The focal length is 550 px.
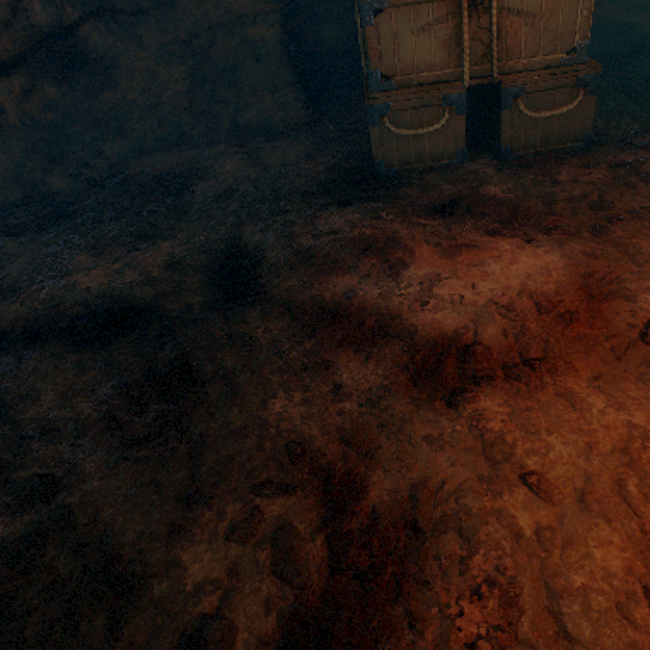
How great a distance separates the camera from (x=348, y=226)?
4727mm

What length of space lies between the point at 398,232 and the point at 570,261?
1384 mm

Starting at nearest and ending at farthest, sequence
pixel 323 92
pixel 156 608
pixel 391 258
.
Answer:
pixel 156 608
pixel 391 258
pixel 323 92

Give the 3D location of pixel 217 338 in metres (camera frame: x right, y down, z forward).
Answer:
(-0.77, 0.09, 4.11)

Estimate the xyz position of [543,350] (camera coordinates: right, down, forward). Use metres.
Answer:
(1.40, 0.16, 3.38)

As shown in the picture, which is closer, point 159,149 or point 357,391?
point 357,391

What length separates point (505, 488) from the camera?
2607mm

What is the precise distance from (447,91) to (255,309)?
2791 millimetres

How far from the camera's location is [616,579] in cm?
222

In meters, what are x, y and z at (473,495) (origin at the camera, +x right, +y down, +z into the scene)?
(0.72, 0.82, 2.61)

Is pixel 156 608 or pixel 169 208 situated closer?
pixel 156 608

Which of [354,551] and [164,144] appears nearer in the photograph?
[354,551]

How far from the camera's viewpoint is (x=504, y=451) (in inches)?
109

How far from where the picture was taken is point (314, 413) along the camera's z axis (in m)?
3.40

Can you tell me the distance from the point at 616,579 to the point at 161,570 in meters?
2.01

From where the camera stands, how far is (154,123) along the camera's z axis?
725 centimetres

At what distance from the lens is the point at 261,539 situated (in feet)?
8.95

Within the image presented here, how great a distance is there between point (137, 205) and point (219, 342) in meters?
2.88

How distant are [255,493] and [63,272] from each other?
321 centimetres

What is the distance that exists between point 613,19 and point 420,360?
22.2 feet

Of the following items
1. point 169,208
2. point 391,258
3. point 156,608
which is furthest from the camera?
point 169,208

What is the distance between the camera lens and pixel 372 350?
3736 millimetres

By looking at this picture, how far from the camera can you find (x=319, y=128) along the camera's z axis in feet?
22.7
